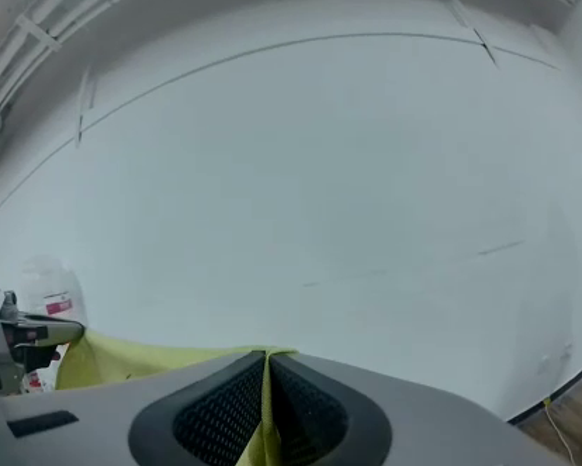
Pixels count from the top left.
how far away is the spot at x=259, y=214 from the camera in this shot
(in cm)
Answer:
77.2 cm.
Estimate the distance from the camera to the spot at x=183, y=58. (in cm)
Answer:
84.7 cm.
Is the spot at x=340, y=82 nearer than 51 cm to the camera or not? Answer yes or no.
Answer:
No.
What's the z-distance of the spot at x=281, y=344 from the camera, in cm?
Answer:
73.3 cm.
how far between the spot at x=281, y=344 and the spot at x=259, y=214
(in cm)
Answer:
49.1 cm.
